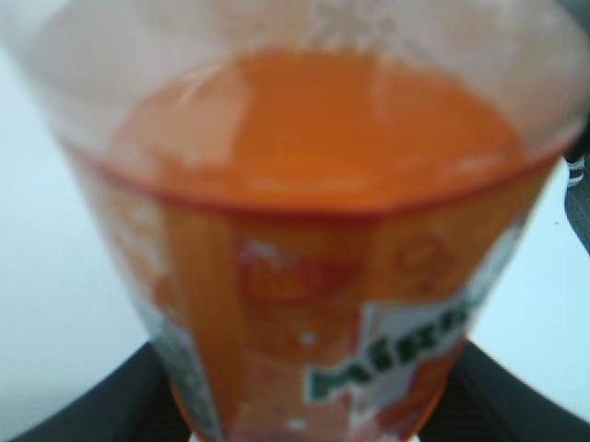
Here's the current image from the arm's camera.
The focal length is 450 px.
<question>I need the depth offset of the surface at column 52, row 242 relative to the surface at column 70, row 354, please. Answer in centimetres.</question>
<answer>3.5 centimetres</answer>
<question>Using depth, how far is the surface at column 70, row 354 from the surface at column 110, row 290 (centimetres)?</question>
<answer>3.0 centimetres</answer>
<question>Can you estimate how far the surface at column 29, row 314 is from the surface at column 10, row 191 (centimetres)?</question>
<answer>7.7 centimetres</answer>
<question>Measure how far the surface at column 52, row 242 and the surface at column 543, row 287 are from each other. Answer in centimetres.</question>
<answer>22.7 centimetres</answer>
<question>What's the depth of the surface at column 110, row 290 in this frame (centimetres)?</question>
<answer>20.3 centimetres</answer>
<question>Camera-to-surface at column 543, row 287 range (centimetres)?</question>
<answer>20.1 centimetres</answer>
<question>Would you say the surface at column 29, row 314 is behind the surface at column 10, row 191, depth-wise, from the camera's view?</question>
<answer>no</answer>
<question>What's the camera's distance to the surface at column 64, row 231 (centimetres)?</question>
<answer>22.3 centimetres</answer>
